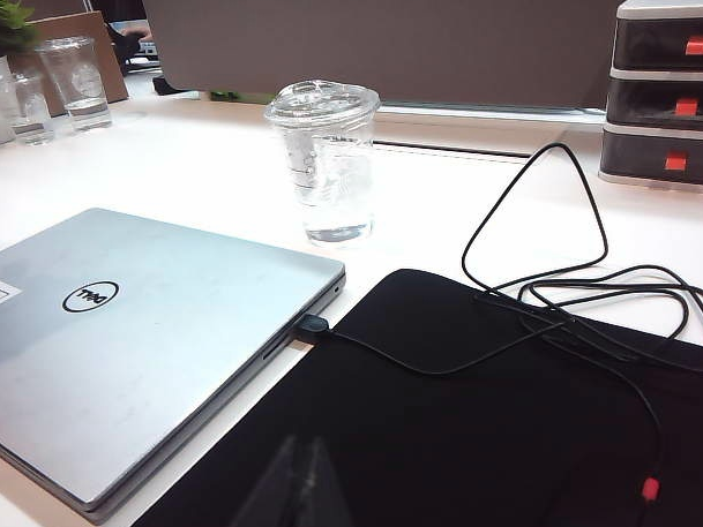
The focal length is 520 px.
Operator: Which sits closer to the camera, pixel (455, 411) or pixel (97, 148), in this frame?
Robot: Pixel (455, 411).
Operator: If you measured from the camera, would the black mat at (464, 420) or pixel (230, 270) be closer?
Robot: The black mat at (464, 420).
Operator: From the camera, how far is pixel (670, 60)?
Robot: Around 44.0 cm.
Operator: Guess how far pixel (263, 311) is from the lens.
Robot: Around 35.8 cm.
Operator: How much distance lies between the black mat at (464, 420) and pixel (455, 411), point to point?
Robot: Around 0.8 cm.
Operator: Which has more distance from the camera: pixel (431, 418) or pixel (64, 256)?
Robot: Pixel (64, 256).
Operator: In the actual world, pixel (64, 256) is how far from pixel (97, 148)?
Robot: Around 42.9 cm.
